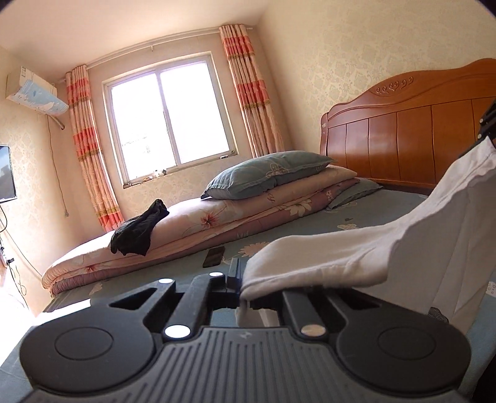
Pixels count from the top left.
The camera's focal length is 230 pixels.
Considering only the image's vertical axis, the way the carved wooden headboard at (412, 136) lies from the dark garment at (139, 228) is up.
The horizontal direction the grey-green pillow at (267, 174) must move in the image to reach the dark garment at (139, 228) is left.
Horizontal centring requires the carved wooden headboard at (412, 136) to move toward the left.
